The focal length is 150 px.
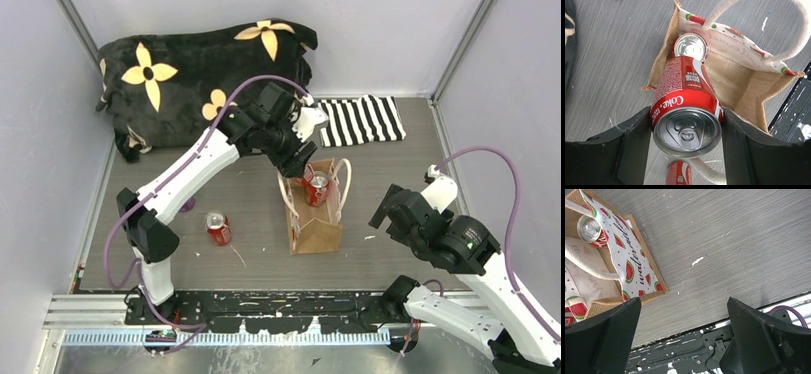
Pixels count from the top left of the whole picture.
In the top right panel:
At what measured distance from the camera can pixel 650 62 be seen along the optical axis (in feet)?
1.18

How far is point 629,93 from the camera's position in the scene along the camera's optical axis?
1.213 ft

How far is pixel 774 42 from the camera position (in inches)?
14.33

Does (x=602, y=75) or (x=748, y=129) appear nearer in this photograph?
(x=748, y=129)

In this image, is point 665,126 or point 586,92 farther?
point 586,92

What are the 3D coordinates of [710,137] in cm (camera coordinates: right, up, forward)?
(1.8, -3.7, 12.3)

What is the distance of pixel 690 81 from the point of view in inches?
5.03

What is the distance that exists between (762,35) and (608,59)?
37.2cm

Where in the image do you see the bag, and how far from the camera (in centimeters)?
[738, 79], 37.4 centimeters

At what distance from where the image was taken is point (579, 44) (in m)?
0.35

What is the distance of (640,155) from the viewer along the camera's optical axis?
0.11 m

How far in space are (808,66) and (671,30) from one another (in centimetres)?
36.5

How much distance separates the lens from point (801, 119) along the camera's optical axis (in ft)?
1.30

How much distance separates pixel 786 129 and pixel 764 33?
259mm

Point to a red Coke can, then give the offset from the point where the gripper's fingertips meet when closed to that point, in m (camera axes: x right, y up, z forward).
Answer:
(685, 100), offset (0.000, 0.011, -0.040)

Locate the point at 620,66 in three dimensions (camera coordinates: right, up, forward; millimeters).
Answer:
(-160, 65, 358)

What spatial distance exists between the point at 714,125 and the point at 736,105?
0.933 feet

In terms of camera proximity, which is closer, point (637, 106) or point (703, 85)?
point (703, 85)

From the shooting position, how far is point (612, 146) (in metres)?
0.07
